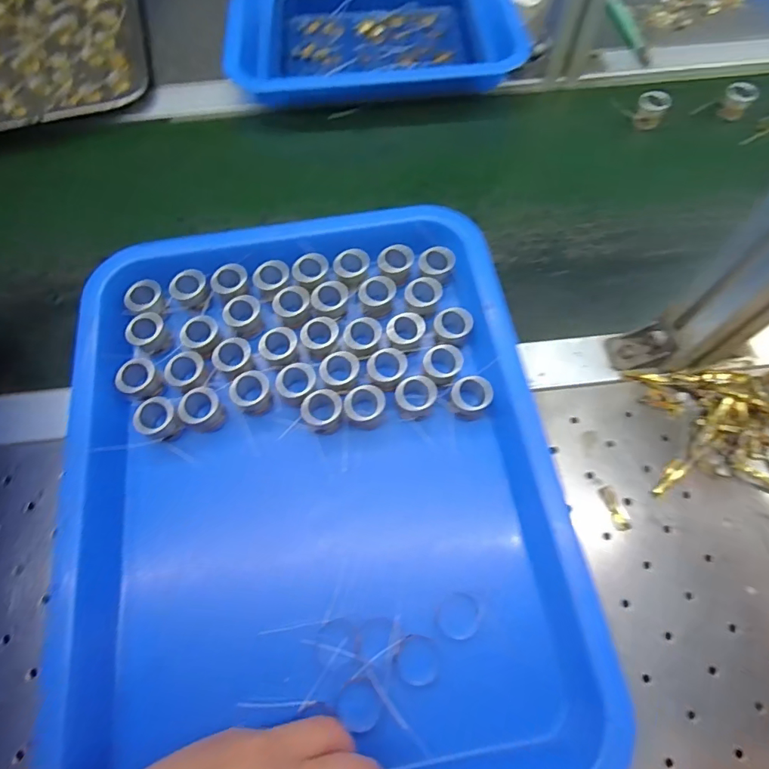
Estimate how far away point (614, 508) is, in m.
0.301
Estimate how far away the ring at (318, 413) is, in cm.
31.6
